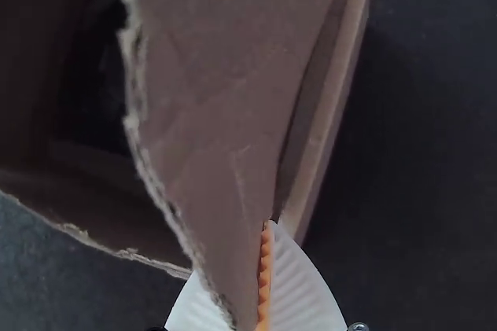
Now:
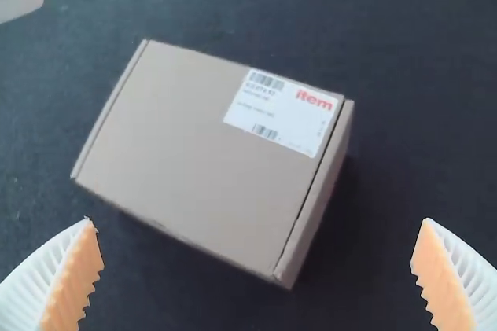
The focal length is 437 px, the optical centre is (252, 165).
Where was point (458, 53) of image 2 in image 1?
out of view
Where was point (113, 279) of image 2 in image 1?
[48, 257]
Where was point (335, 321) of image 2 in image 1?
[369, 304]
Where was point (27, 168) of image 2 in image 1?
out of view
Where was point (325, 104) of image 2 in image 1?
out of view
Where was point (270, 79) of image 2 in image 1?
out of view
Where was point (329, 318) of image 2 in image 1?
[359, 301]
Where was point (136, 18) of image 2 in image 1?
out of view
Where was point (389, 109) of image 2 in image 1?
out of view
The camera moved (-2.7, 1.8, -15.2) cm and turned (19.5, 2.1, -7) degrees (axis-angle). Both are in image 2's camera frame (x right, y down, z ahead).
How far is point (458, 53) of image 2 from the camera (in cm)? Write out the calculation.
Match in image 1: out of view, so can't triangulate
Depth by eye ≈ 38.5 cm
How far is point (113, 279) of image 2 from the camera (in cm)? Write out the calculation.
Match in image 1: (48, 257)
Lens distortion: too large to triangulate
Depth by eye ≈ 36.2 cm
